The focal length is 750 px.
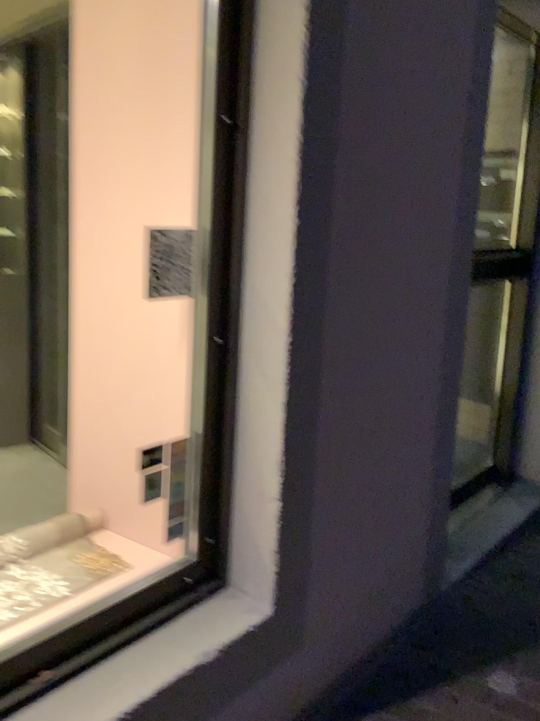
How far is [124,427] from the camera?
1.89m

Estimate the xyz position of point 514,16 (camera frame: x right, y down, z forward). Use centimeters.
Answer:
(101, -142, 308)

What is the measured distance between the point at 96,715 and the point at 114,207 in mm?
1102

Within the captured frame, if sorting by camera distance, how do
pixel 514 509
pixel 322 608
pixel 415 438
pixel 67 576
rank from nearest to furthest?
1. pixel 67 576
2. pixel 322 608
3. pixel 415 438
4. pixel 514 509

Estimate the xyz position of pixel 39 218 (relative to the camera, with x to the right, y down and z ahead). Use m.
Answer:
(-1.33, -0.82, 4.31)

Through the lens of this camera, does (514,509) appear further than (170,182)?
Yes

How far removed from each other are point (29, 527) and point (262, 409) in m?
0.74

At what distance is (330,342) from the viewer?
1777 millimetres

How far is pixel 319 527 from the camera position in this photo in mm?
1865

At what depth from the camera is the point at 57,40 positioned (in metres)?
4.31

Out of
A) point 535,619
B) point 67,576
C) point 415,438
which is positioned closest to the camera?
point 67,576

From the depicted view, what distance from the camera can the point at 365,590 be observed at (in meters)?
2.12

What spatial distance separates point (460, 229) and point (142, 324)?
41.3 inches

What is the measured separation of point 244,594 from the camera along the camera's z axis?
1.81m

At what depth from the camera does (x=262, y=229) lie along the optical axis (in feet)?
5.40

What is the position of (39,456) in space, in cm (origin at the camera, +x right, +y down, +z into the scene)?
(-121, 50, 395)

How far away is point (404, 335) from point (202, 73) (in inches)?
34.8

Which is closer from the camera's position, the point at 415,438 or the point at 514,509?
the point at 415,438

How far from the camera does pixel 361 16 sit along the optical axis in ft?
5.42

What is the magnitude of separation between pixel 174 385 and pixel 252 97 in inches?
27.4

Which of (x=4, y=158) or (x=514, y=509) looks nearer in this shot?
(x=514, y=509)

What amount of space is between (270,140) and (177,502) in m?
0.90

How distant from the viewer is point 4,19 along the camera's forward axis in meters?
4.11
